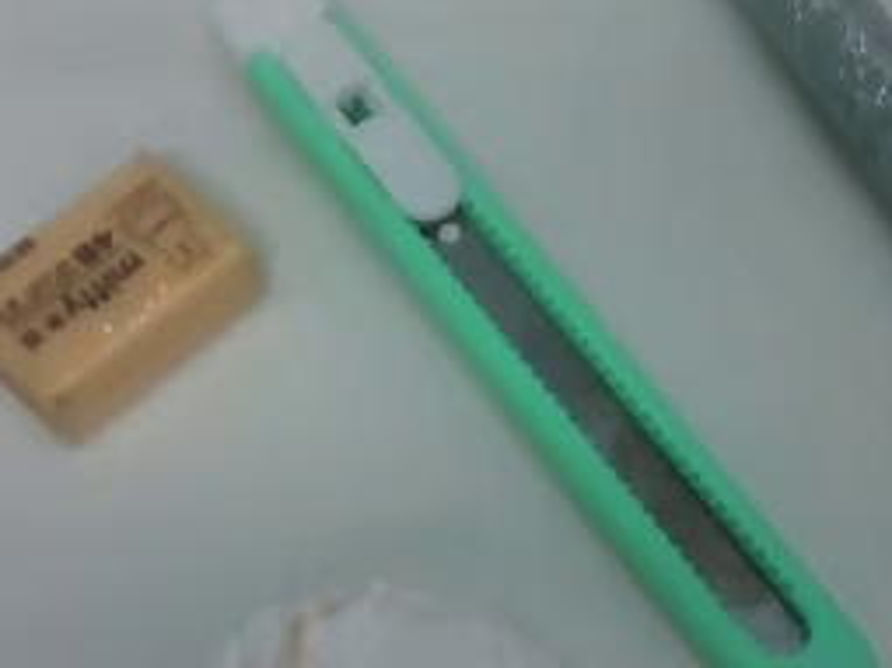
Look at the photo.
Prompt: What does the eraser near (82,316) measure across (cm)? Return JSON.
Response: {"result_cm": 3.3}

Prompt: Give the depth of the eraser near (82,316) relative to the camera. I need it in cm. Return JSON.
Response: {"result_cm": 25.4}

